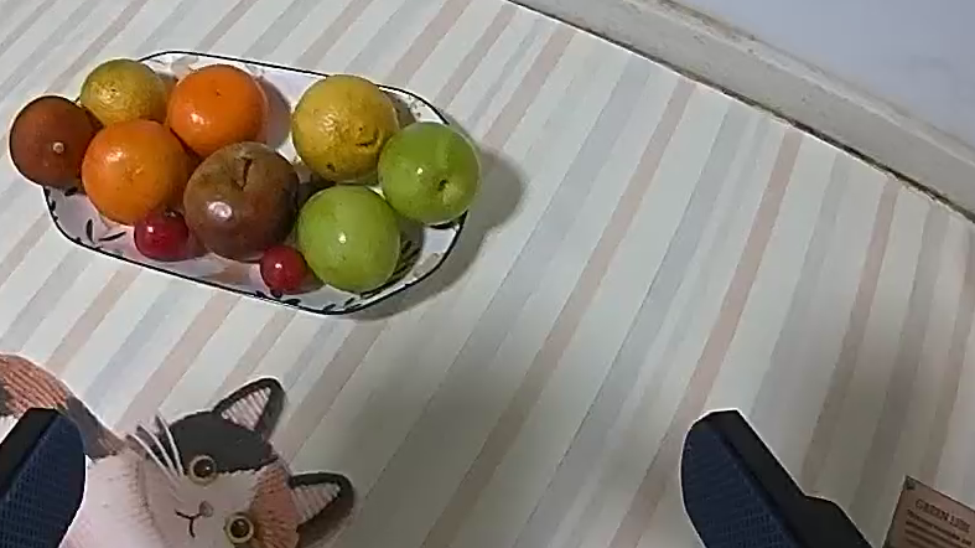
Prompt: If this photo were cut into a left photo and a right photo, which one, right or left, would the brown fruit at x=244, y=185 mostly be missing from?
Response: Right

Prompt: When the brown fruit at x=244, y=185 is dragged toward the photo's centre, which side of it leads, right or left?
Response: Right

